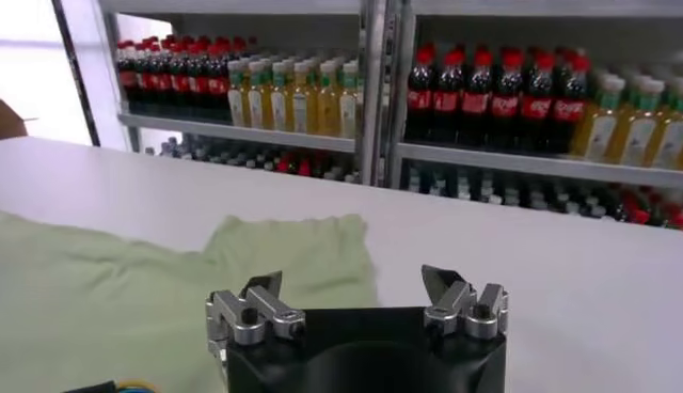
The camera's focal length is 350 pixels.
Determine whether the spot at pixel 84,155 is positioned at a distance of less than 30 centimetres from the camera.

No.

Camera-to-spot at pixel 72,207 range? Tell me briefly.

Looks like 45.7 centimetres.

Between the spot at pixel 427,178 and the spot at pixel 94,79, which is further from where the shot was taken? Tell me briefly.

The spot at pixel 94,79, I'd say.

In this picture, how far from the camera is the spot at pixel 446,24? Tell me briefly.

About 109.0 centimetres from the camera.

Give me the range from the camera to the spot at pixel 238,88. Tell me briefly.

Roughly 106.0 centimetres from the viewpoint.

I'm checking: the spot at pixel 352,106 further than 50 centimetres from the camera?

Yes.

